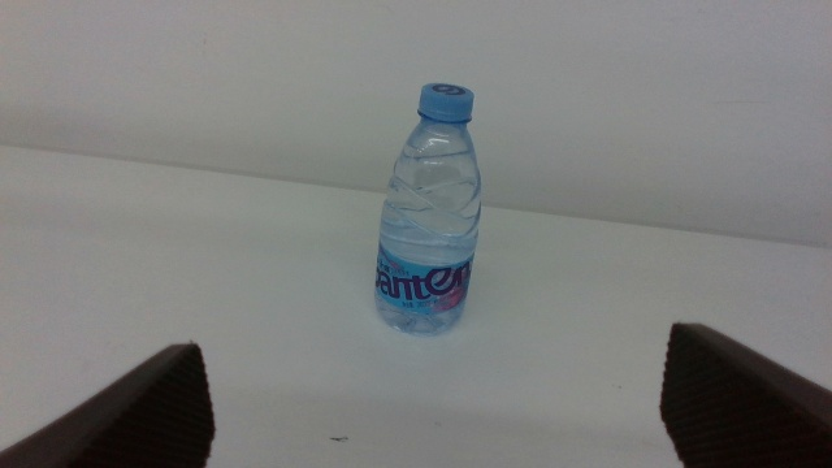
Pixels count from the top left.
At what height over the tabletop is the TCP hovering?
I'd estimate 17.4 centimeters.
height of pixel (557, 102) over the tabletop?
It's 10.4 centimeters up.
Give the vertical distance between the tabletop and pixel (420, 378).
Its height is 0.0 centimeters.
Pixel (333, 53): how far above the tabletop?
It's 12.0 centimeters up.
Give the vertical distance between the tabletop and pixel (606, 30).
Its height is 18.0 centimeters.
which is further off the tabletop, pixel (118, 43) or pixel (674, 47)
Pixel (674, 47) is higher.
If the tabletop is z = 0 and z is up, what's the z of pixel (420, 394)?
Its height is 0.0 centimeters.
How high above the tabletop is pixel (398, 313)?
Its height is 3.0 centimeters.
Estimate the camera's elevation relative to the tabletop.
It's 25.8 centimeters up.
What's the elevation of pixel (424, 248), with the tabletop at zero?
It's 8.3 centimeters up.
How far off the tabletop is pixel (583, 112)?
Its height is 9.8 centimeters.
